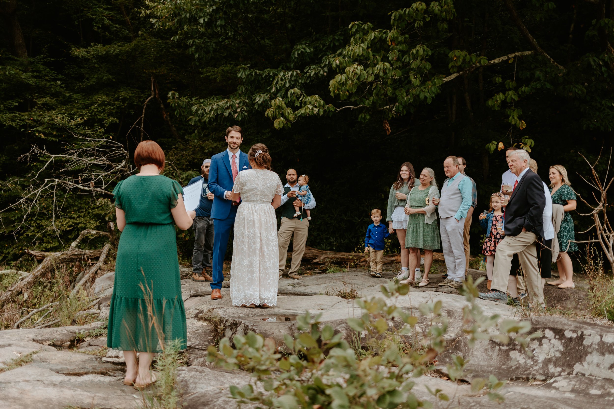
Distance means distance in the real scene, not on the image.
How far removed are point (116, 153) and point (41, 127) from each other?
3.37m

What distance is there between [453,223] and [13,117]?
12713 millimetres

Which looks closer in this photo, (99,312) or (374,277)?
(99,312)

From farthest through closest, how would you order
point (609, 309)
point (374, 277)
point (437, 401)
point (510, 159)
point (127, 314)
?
point (374, 277)
point (510, 159)
point (609, 309)
point (127, 314)
point (437, 401)

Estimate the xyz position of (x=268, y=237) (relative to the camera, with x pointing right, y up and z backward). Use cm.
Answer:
(-45, -39, -574)

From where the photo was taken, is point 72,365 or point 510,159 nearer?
point 72,365

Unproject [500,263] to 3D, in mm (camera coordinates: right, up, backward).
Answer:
(2319, -705, -5797)

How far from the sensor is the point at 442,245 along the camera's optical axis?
296 inches

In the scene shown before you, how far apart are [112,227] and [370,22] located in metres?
7.71

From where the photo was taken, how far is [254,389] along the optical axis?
2.92m

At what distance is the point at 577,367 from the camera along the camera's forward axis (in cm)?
378

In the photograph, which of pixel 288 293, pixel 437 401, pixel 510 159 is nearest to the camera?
pixel 437 401

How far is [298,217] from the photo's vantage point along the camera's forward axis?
876cm

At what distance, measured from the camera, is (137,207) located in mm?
3557

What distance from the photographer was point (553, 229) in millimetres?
5891

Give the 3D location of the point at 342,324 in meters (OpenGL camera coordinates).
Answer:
(0.34, -1.13, -4.54)

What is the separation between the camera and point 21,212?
13.8 meters

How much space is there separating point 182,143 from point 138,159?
36.9ft

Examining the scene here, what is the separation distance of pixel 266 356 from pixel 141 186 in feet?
6.85

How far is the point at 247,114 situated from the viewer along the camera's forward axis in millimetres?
10859

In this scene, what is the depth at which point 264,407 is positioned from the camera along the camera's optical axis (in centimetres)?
295

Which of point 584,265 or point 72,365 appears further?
point 584,265

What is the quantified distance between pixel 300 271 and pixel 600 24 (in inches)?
305
